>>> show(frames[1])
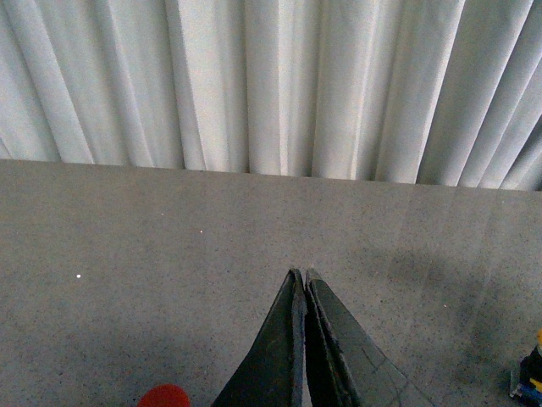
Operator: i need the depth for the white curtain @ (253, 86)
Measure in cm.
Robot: About 58.7 centimetres.
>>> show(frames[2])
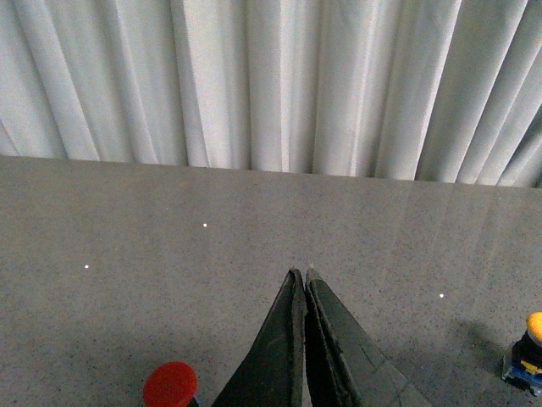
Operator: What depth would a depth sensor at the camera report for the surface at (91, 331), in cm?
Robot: About 36.9 centimetres.
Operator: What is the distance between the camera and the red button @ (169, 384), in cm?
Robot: About 22.8 centimetres.
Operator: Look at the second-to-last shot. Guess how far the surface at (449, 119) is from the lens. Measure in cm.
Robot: About 59.8 centimetres.
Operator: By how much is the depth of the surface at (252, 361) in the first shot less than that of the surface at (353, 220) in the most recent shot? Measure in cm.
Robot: 49.9 centimetres.
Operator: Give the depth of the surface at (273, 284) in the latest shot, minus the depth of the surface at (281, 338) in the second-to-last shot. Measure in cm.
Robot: 36.3 centimetres.
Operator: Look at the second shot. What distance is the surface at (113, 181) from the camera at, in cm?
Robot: About 66.7 centimetres.
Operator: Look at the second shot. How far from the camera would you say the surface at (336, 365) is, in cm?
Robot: About 6.5 centimetres.
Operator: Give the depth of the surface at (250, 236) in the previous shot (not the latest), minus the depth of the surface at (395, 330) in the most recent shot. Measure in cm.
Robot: 14.6 centimetres.
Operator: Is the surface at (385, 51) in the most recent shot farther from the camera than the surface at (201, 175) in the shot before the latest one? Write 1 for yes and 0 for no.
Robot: 0
